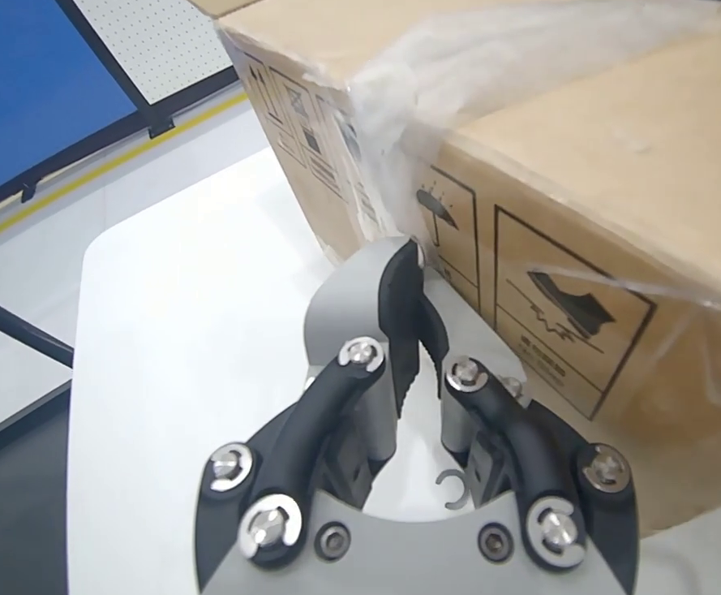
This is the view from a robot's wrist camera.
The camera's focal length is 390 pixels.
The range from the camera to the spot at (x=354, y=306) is 4 inches.
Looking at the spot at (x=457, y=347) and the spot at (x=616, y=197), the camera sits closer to the spot at (x=616, y=197).
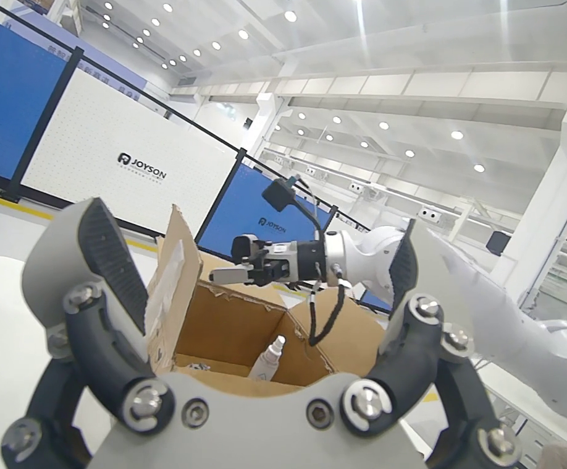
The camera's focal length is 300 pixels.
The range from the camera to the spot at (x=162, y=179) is 96 inches.
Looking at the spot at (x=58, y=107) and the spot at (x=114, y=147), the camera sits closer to the spot at (x=58, y=107).
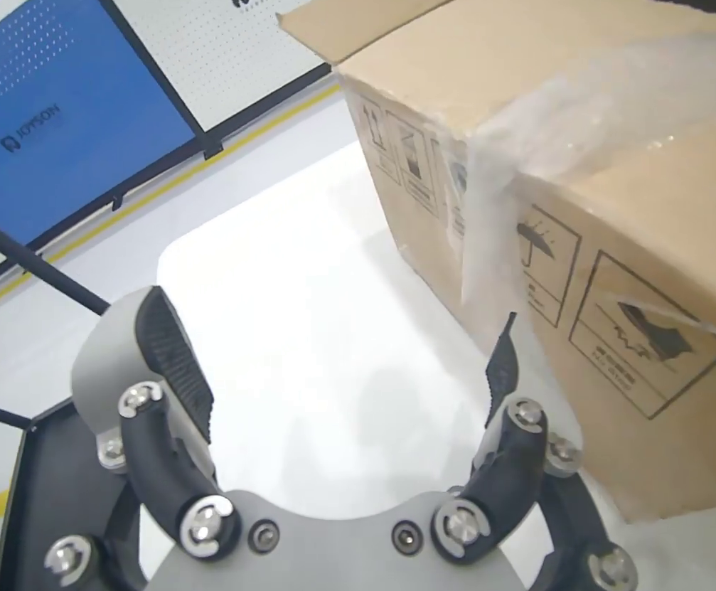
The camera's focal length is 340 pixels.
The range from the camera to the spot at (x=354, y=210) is 14 inches.
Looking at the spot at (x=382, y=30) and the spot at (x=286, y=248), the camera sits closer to the spot at (x=382, y=30).
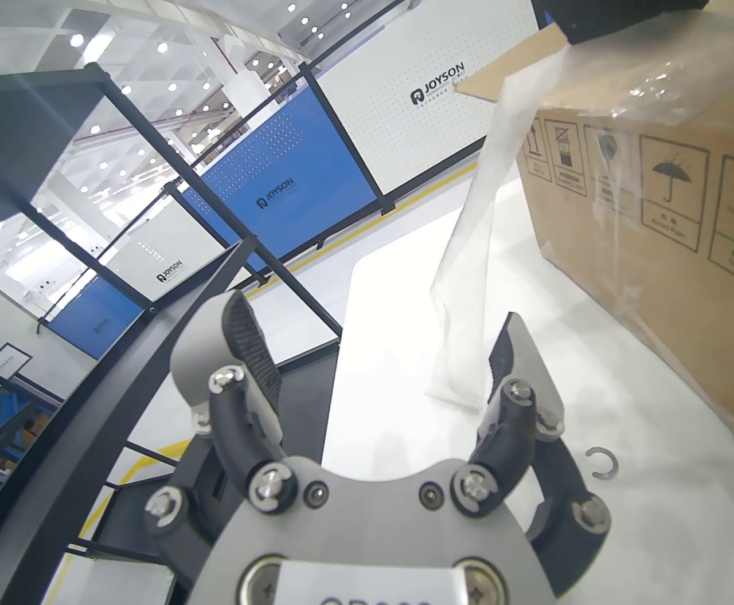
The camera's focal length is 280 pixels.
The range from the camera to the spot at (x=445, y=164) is 85 inches.
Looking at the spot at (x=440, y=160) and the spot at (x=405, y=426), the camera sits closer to the spot at (x=405, y=426).
